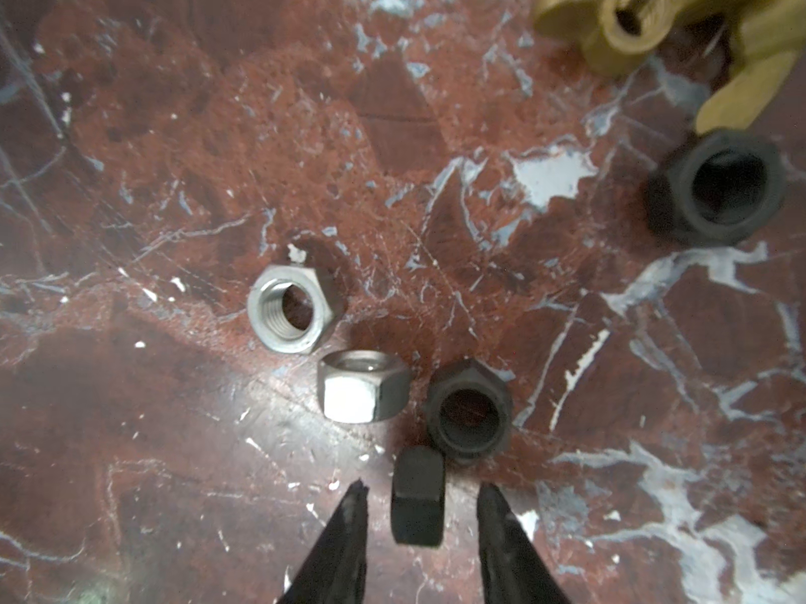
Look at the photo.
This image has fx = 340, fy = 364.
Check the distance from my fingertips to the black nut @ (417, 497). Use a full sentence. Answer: The Euclidean distance from the gripper fingertips to the black nut @ (417, 497) is 0.7 cm.
